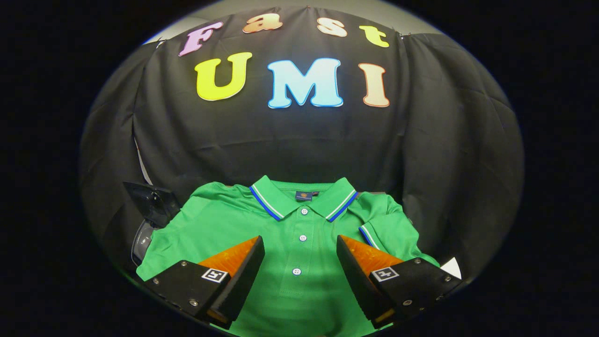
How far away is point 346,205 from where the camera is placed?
0.687ft

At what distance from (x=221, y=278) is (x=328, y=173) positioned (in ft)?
2.666

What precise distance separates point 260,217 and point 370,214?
0.155 metres

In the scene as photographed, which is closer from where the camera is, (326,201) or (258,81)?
(326,201)

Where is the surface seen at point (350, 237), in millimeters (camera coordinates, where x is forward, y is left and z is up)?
(175, -60, -92)

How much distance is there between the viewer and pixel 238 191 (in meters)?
0.261

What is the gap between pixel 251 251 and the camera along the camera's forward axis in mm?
114

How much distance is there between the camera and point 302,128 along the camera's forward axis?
2.391 feet

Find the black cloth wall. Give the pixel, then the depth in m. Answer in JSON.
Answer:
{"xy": [300, 140], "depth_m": 0.756}

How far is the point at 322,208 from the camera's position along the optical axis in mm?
213

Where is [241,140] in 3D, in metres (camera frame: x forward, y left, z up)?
(0.729, 0.324, 0.202)

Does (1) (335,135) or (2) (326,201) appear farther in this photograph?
(1) (335,135)

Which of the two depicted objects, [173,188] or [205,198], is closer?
[205,198]

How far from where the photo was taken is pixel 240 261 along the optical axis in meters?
0.095

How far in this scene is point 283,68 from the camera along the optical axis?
57.6cm

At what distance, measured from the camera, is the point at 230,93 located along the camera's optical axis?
62.2cm

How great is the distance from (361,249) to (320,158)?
710mm

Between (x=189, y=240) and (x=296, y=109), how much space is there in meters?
0.720
